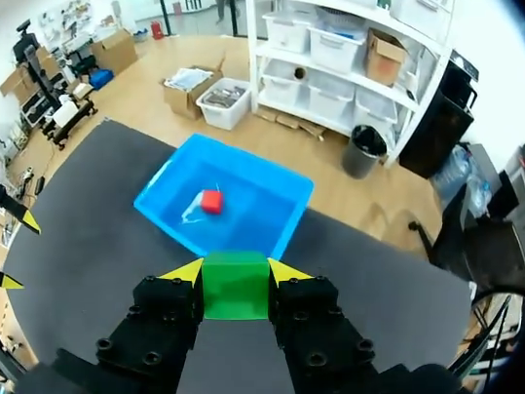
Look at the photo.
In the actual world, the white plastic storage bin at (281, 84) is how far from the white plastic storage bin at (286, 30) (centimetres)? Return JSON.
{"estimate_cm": 38.0}
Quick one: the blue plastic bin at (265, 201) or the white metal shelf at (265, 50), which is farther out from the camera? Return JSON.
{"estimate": "white metal shelf"}
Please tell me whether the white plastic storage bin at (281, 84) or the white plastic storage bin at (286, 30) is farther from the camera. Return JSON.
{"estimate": "white plastic storage bin at (281, 84)"}
